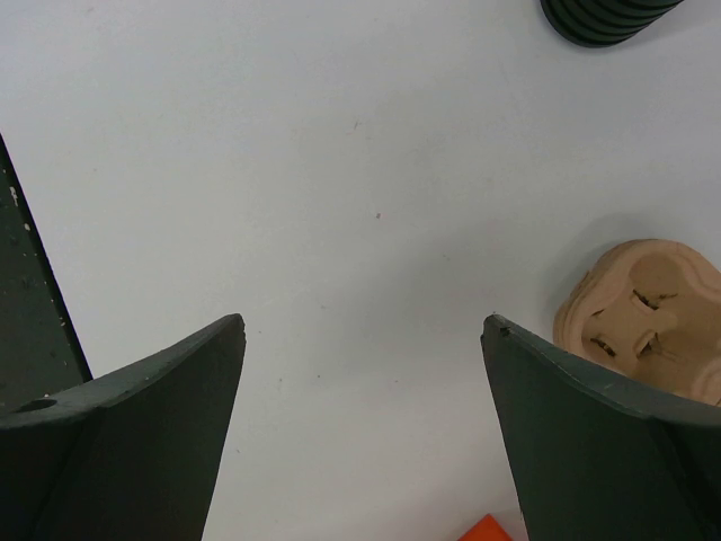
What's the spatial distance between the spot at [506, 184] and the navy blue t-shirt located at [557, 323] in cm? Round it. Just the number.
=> not found
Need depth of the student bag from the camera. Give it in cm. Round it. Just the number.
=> no student bag in view
Locate the beige cup carrier and estimate the distance from the camera (cm).
=> [648, 310], 31 cm
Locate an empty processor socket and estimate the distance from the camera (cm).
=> not in frame
